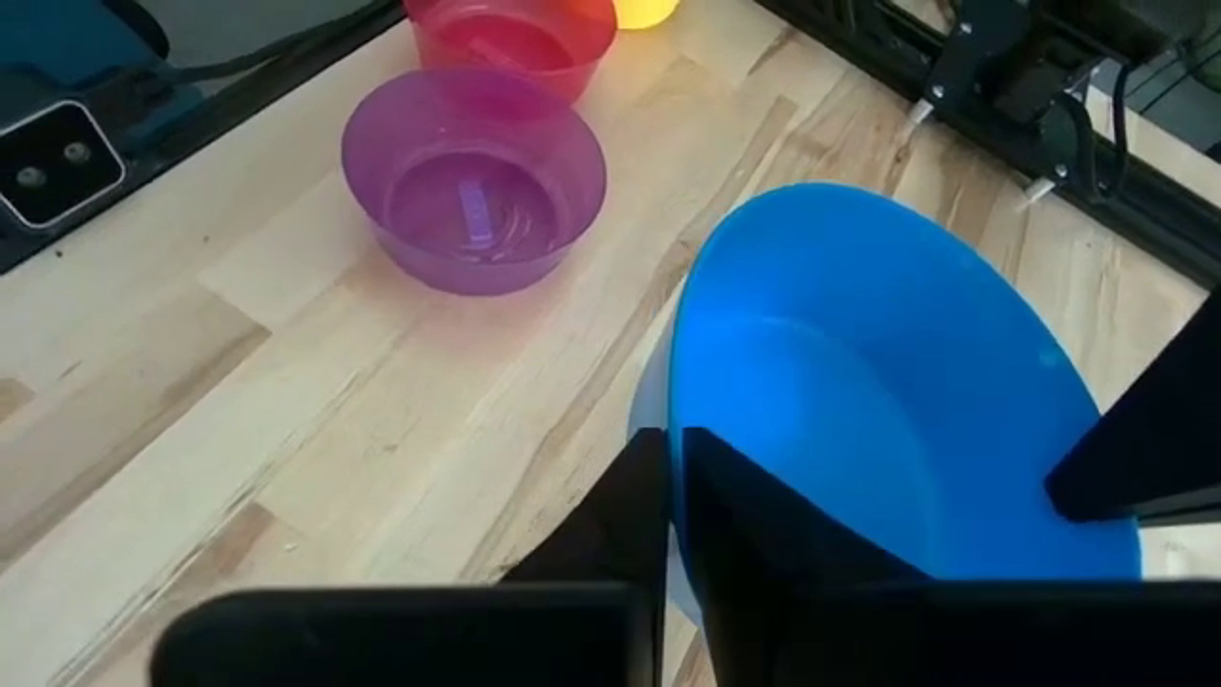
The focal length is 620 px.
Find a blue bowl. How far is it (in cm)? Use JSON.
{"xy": [870, 363], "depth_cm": 17.0}
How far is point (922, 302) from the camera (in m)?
0.161
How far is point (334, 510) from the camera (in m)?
0.245
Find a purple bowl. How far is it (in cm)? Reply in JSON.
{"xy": [472, 153], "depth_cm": 34.1}
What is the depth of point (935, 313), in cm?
16.1
